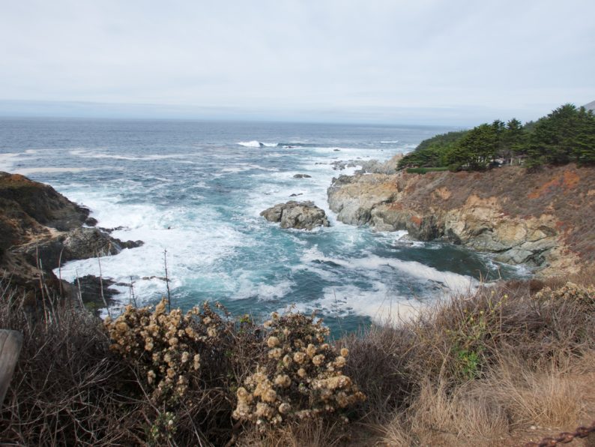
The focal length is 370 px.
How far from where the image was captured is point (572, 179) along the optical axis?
2595cm

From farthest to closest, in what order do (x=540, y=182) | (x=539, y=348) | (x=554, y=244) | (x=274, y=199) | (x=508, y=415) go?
(x=274, y=199), (x=540, y=182), (x=554, y=244), (x=539, y=348), (x=508, y=415)

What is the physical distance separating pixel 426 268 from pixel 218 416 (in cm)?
1999

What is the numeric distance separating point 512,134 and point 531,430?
3504 cm

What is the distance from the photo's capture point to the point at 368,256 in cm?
2356

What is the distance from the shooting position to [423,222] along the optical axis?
91.1ft

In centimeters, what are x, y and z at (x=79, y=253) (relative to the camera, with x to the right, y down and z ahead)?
(-1234, 171, 2081)

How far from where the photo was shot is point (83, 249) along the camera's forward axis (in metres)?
21.1

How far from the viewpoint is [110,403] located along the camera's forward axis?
3.32 metres

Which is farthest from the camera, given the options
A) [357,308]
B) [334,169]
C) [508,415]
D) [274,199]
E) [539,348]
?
[334,169]

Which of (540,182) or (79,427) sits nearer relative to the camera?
(79,427)

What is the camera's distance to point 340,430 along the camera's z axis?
3.49 metres

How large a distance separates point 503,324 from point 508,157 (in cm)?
3319

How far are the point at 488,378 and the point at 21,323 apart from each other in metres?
5.34

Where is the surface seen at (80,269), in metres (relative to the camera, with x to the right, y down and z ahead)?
(-11.42, 2.43, 19.41)

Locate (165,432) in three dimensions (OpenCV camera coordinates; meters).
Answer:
(-1.16, 1.83, 3.22)

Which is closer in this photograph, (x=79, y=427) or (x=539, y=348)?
(x=79, y=427)

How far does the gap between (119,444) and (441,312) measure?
15.1ft

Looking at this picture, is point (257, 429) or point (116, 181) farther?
point (116, 181)

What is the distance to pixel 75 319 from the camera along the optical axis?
4211mm

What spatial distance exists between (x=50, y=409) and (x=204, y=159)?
67.4 m

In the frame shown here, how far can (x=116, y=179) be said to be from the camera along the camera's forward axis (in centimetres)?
4497

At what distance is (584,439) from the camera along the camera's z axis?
3.30m
